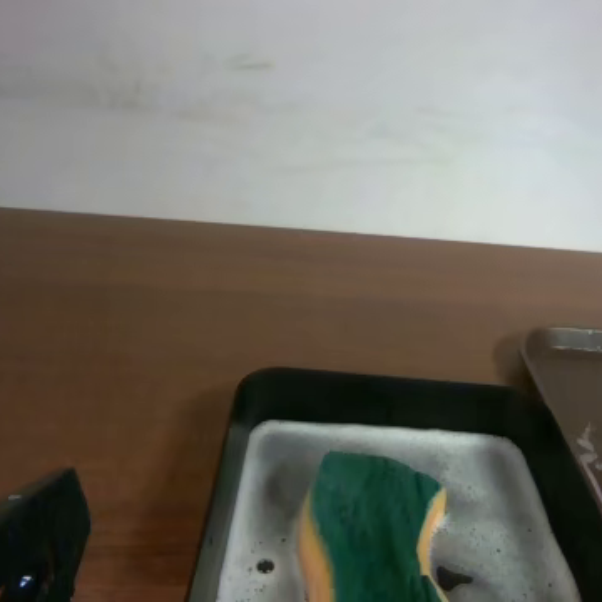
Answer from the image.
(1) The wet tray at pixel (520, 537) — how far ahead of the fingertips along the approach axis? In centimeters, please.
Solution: About 13.5 cm, forward only.
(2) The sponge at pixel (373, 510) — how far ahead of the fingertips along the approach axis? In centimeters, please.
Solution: About 11.9 cm, forward only.
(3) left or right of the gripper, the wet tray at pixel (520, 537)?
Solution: Easy: right.
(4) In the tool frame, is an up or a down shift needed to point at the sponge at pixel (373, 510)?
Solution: Move down.
